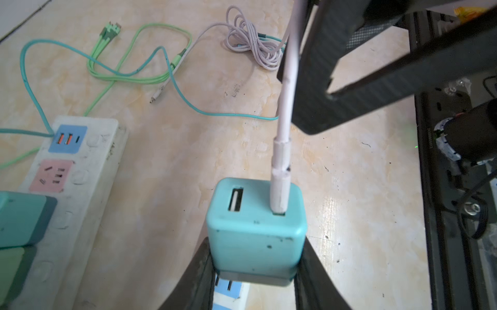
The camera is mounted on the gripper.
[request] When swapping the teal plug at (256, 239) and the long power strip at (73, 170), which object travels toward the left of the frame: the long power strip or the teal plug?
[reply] the teal plug
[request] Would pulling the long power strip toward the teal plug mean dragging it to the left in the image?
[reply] no
